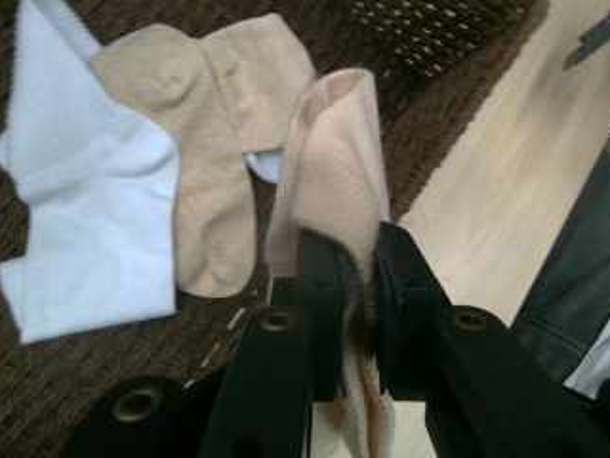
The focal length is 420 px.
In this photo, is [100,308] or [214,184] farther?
[214,184]

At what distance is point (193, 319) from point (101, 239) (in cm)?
7.2

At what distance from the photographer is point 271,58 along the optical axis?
0.842ft

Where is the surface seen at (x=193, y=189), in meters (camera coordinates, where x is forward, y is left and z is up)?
(0.256, 0.068, 0.024)

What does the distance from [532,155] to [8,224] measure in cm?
38.5

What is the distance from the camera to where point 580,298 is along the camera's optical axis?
0.429 m

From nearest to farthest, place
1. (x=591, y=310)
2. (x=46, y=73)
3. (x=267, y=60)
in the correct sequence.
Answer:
1. (x=46, y=73)
2. (x=267, y=60)
3. (x=591, y=310)

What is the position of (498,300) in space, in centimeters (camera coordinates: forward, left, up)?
(32.7, -15.5, -5.7)

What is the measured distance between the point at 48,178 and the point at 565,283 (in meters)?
0.477

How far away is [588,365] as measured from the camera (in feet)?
1.300

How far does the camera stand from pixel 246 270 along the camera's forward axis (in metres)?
0.263

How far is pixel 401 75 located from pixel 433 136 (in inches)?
4.95

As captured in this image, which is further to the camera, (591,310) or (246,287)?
(591,310)

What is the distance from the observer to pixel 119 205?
0.242 metres

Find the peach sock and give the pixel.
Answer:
[336,153]

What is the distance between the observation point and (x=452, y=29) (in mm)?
252

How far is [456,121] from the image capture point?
19.4 centimetres

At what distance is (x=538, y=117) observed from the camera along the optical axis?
0.354 metres
